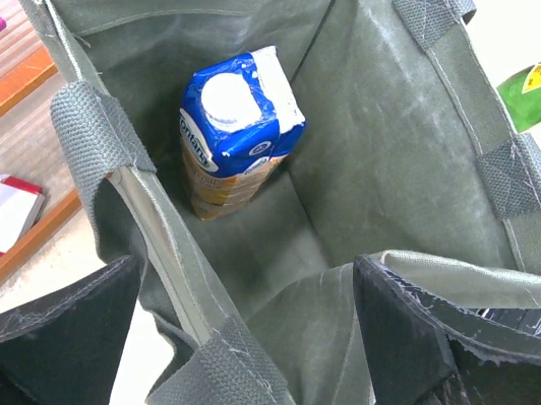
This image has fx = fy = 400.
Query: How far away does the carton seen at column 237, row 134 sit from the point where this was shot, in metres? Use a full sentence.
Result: From the lens, the carton seen at column 237, row 134 is about 0.235 metres away.
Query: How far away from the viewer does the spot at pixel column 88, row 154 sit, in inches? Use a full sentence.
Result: Relative to the camera, the spot at pixel column 88, row 154 sits at a depth of 5.9 inches.
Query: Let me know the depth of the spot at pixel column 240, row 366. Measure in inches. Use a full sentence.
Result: The range from the camera to the spot at pixel column 240, row 366 is 6.0 inches.
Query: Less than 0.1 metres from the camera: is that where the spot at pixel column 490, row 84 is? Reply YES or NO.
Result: NO
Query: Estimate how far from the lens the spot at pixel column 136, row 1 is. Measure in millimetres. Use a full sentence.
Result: Looking through the camera, the spot at pixel column 136, row 1 is about 179 millimetres away.
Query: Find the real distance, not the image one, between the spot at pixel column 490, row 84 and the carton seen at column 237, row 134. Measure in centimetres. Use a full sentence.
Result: The direct distance between the spot at pixel column 490, row 84 and the carton seen at column 237, row 134 works out to 13.8 centimetres.
